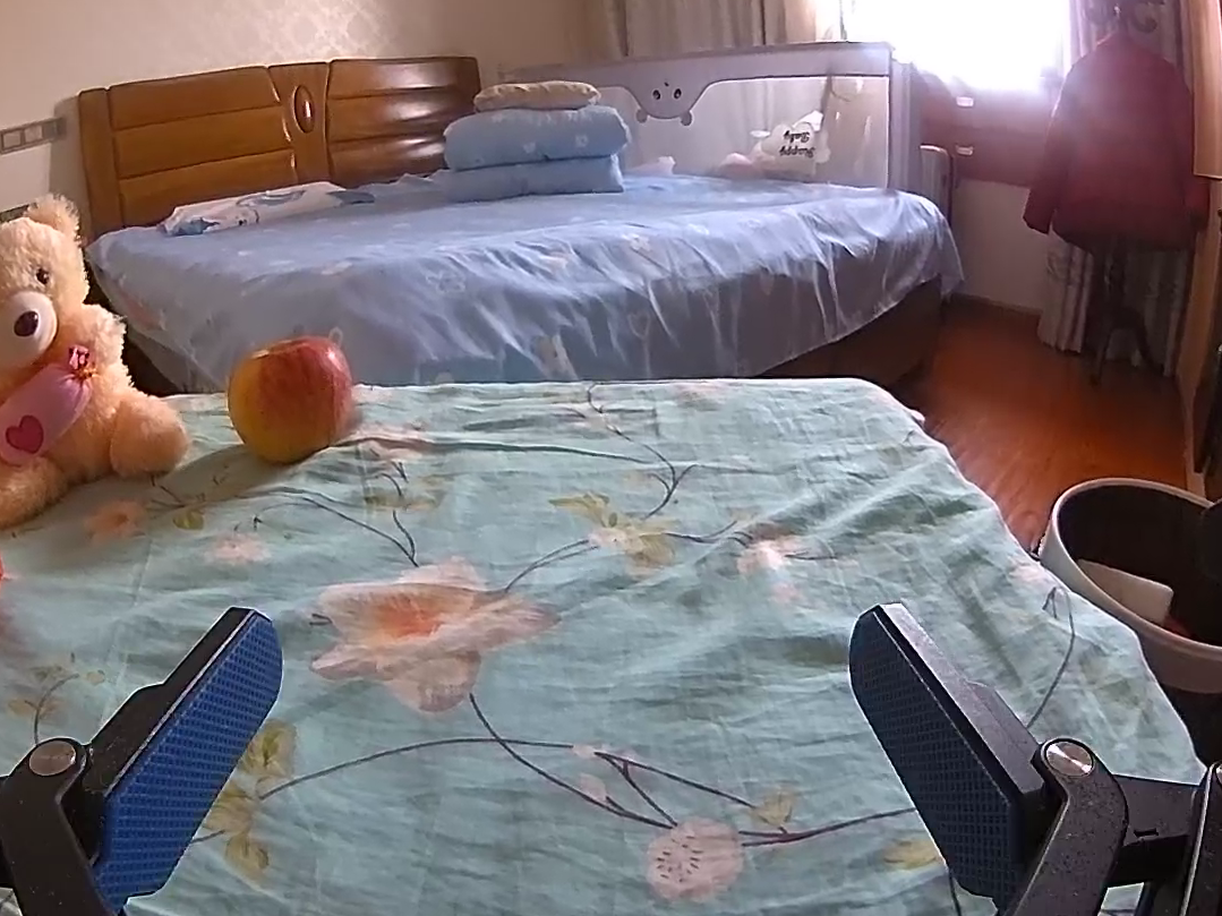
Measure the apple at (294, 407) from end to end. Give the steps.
Real span ≈ 7.9 cm
Opposite edges: (273, 343), (311, 455)
Span in pixels = √((311 - 273)² + (455 - 343)²) = 118 px
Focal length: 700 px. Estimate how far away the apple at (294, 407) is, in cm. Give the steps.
Depth = focal length · real span / span in pixels = 700 · 7.9 / 118 = 46.9 cm
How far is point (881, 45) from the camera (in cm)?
169.3
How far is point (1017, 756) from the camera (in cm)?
6.3
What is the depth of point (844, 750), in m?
0.211
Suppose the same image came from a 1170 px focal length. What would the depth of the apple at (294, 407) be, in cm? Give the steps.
Depth = focal length · real span / span in pixels = 1170 · 7.9 / 118 = 78.3 cm
